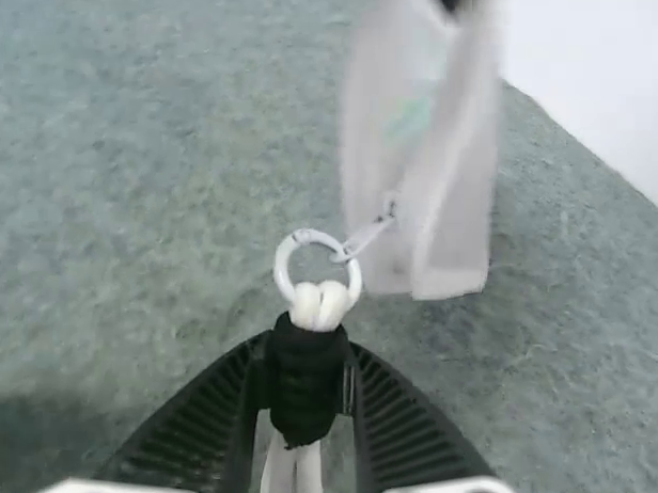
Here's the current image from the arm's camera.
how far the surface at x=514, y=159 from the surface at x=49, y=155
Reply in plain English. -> Roughly 33.3 cm.
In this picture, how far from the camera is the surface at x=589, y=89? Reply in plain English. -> Maybe 42.2 cm.
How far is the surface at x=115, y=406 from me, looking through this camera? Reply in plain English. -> I'd say 21.6 cm.
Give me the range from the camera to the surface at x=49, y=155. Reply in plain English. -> That's 29.1 cm.
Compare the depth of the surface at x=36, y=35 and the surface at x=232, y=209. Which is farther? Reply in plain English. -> The farther one is the surface at x=36, y=35.
